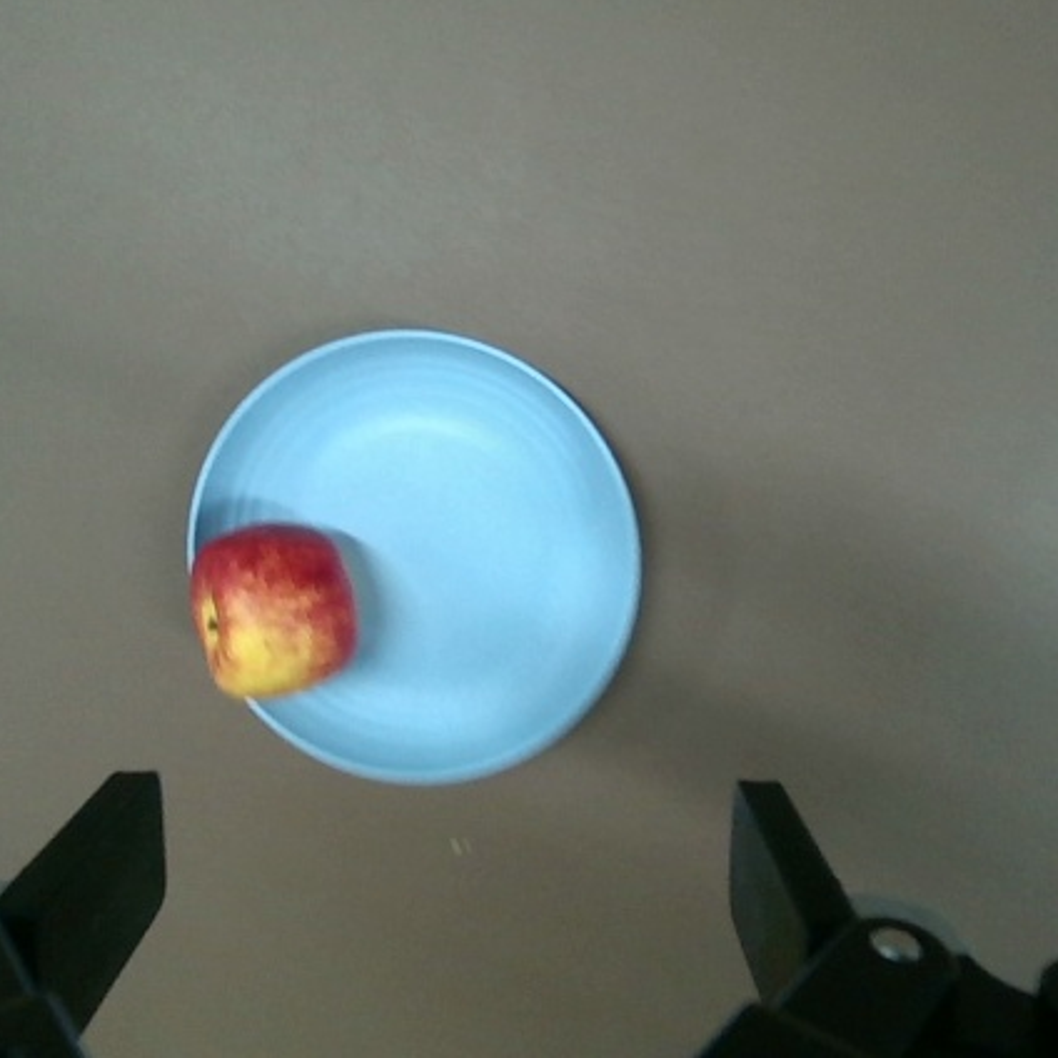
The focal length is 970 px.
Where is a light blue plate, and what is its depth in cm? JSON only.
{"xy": [470, 495], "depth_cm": 42.9}
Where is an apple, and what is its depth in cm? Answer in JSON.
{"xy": [270, 585], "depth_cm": 38.5}
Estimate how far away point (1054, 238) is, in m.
0.40
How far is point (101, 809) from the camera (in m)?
0.14
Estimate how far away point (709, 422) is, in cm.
42.1
